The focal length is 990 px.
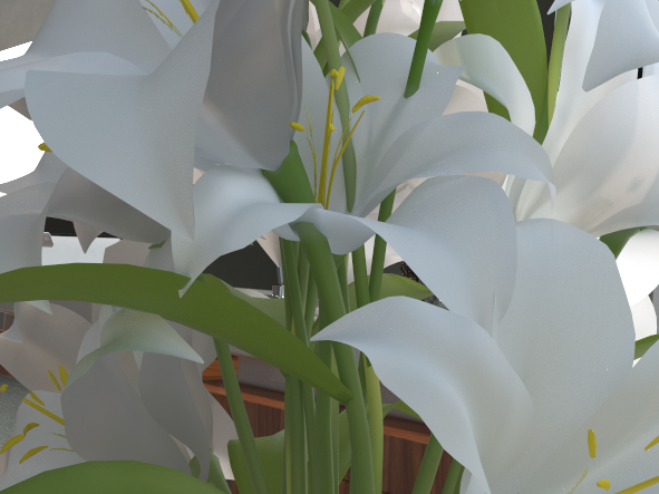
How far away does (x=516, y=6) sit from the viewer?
1.51ft

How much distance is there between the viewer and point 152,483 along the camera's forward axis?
0.35 m

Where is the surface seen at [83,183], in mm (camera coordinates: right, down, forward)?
(-100, -26, 402)

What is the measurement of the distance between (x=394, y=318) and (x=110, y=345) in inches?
4.4

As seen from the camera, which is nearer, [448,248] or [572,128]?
[448,248]

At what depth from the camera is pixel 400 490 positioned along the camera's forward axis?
1.37m

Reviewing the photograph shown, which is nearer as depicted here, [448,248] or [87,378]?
[448,248]

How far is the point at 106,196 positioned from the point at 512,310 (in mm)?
181

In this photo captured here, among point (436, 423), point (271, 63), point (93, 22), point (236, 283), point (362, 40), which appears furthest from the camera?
point (236, 283)

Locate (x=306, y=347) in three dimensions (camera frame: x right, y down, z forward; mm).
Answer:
(-9, 37, 366)

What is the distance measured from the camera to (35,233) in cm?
37

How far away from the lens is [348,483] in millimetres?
1449

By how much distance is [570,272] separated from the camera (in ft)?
1.20

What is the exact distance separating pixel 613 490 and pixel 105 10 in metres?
0.27

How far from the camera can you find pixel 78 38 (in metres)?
0.40

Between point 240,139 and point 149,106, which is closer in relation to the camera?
point 149,106

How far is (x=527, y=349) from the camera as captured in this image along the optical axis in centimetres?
35

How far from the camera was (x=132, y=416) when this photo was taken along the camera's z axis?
1.33 feet

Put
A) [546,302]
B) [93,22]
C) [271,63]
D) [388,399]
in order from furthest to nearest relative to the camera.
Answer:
[388,399] > [93,22] > [546,302] > [271,63]

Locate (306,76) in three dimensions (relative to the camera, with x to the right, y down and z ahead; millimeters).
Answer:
(-9, -68, 401)

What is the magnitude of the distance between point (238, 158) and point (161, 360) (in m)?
0.12

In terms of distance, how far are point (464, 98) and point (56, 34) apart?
0.23 meters

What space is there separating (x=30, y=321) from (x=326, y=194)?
0.18m
